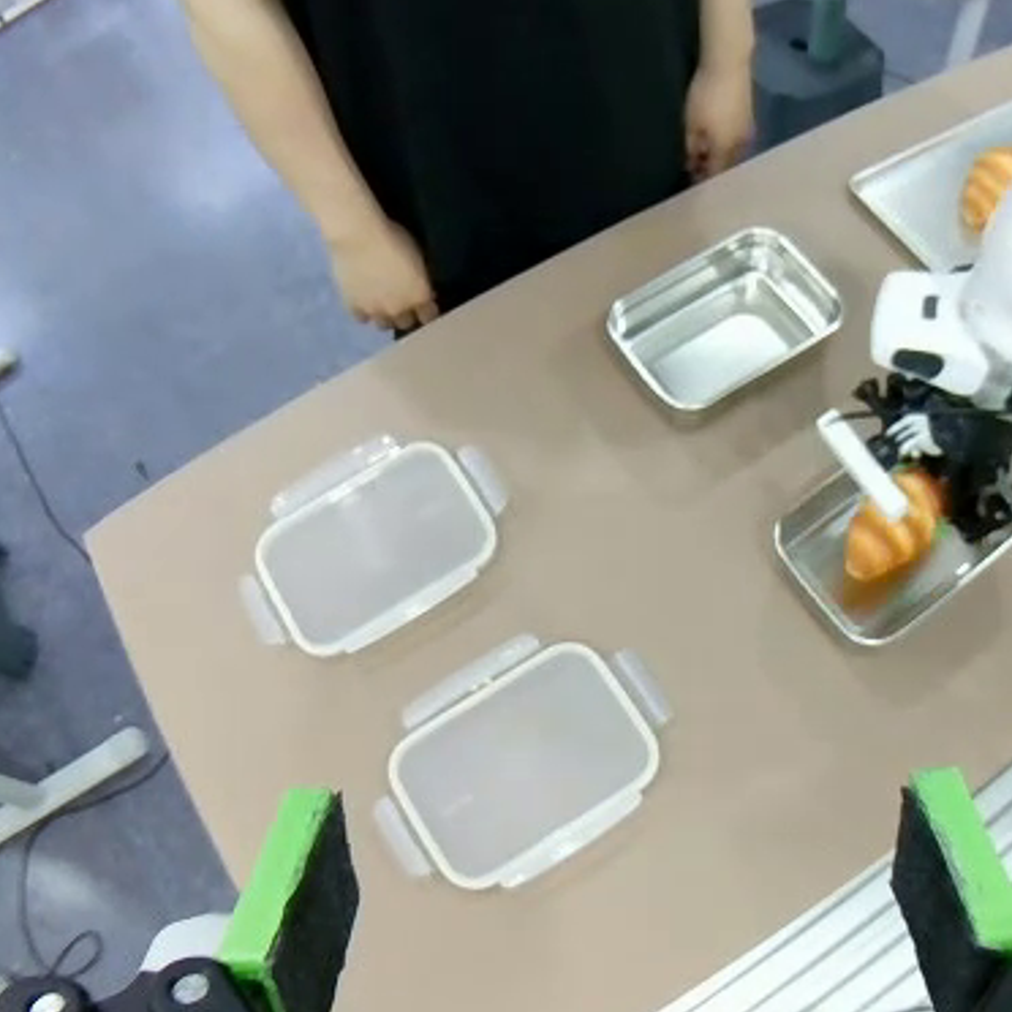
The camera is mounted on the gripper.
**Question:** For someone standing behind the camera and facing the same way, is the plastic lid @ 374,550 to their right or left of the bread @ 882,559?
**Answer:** left

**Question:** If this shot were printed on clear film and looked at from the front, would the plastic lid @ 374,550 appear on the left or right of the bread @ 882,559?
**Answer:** left

